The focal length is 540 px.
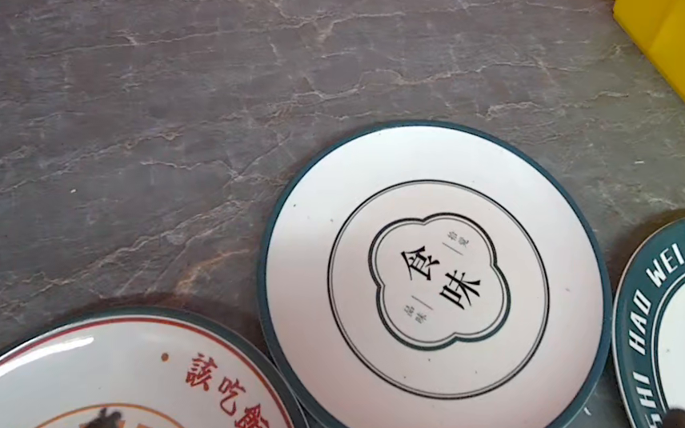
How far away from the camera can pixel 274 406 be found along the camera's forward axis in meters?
0.254

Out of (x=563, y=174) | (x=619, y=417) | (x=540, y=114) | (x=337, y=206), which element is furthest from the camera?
(x=540, y=114)

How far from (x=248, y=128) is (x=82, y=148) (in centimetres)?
10.0

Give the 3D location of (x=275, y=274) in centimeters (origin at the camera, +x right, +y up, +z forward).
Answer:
(-3.2, -2.7, 28.3)

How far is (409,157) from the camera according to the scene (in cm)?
32.8

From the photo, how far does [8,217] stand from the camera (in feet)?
1.051

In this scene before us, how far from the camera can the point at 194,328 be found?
27.0 centimetres

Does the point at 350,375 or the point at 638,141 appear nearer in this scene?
the point at 350,375

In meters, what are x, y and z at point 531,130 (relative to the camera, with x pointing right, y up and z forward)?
(0.129, 0.054, 0.354)

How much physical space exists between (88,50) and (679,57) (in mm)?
420

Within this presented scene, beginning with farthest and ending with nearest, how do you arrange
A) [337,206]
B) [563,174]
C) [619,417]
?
[563,174], [337,206], [619,417]

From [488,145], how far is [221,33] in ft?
0.706

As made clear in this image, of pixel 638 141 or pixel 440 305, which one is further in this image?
pixel 638 141

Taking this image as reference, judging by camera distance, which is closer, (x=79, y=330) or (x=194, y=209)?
(x=79, y=330)

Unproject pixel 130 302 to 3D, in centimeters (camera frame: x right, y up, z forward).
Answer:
(-10.7, -4.0, 29.5)

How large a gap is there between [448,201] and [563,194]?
66mm

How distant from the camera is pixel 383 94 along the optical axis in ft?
1.213

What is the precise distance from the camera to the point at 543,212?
1.003 ft

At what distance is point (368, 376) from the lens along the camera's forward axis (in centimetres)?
26.6

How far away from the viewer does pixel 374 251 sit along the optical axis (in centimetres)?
30.0

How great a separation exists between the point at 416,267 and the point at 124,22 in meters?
0.284

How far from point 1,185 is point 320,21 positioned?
0.759 feet

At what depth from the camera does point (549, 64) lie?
0.386 m
